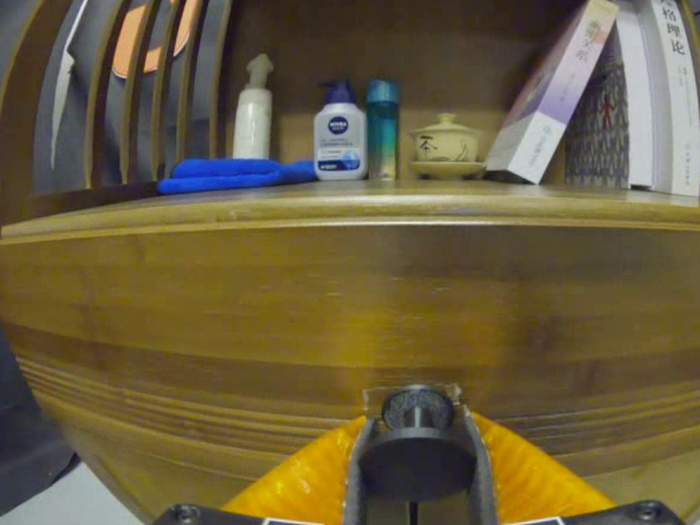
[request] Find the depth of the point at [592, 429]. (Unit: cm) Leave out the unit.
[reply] 13.5
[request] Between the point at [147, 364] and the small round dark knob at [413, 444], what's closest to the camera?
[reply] small round dark knob at [413, 444]
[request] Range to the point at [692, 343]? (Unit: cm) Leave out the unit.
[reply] 11.7
